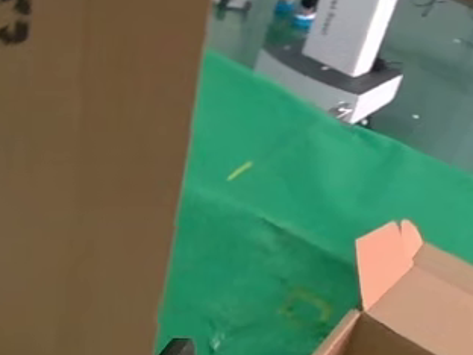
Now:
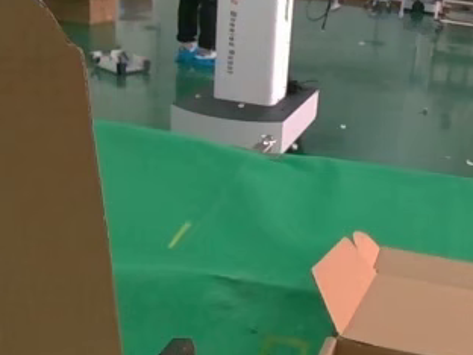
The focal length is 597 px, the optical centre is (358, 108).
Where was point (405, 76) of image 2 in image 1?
out of view
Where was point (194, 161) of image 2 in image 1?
[271, 107]
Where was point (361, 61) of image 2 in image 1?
[451, 58]
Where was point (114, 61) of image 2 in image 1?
out of view
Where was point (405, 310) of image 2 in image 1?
[431, 308]
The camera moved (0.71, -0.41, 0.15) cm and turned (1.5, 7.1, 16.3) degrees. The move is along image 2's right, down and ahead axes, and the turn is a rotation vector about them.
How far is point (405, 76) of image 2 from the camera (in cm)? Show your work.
In image 1: out of view, so can't triangulate
Depth ≈ 455.4 cm
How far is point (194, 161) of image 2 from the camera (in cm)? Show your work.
In image 1: (271, 107)
Lens distortion: small
Corrected for the turn = (271, 107) rotated by (-1.5, -7.1, -16.3) degrees = (200, 158)
Disparity in x = 200 − 194 = 6 px, too small to triangulate
Depth ≈ 76.5 cm
